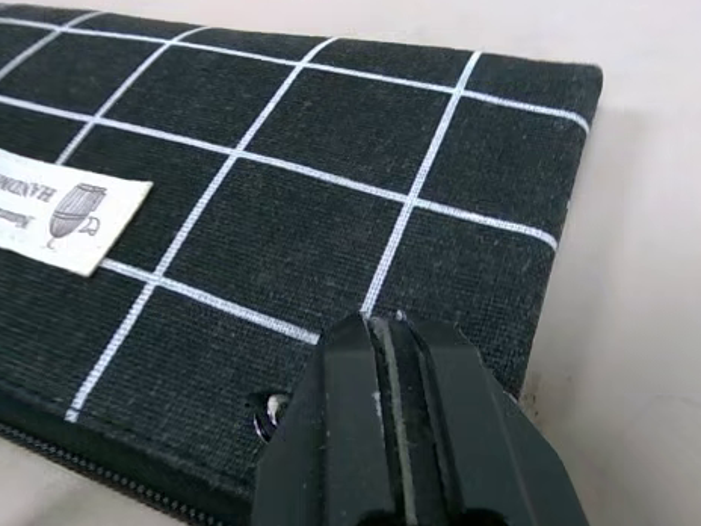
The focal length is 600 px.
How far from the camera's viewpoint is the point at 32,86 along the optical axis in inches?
6.37

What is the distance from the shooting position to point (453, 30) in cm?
18.2

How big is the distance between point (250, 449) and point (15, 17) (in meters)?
0.17

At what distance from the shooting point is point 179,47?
0.542 ft

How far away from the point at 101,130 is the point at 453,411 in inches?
4.69

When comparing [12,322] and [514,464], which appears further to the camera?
[12,322]

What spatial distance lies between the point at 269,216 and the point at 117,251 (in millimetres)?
32

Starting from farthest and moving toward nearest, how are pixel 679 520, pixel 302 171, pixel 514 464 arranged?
pixel 302 171
pixel 679 520
pixel 514 464

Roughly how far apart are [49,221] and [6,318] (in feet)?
0.08

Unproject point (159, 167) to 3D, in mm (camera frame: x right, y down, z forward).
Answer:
(-44, -22, 136)

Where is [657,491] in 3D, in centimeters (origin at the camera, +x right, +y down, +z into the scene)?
(5.1, 3.8, 10.0)

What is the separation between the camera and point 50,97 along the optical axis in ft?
0.52

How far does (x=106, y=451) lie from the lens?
0.10 metres

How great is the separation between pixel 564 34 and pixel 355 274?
0.11 m

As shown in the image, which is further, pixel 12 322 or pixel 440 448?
pixel 12 322

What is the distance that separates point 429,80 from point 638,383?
0.08 metres

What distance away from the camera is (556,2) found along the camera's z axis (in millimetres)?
190

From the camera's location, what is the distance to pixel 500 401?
69mm

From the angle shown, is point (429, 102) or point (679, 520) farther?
point (429, 102)

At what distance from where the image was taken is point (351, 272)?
111mm

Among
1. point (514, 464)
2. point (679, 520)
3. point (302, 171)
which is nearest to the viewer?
point (514, 464)

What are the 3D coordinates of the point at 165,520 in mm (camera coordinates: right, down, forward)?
(-31, 44, 98)

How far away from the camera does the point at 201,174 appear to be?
5.23 inches
